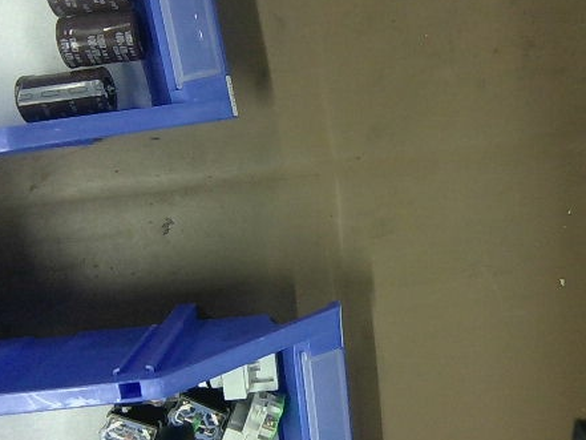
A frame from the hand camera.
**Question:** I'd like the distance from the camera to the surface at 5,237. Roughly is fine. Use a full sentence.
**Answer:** The surface at 5,237 has a depth from the camera of 45 centimeters.

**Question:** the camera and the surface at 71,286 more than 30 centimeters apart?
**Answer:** yes

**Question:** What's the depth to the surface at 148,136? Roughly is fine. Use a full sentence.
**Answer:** Looking through the camera, the surface at 148,136 is about 43 centimeters away.

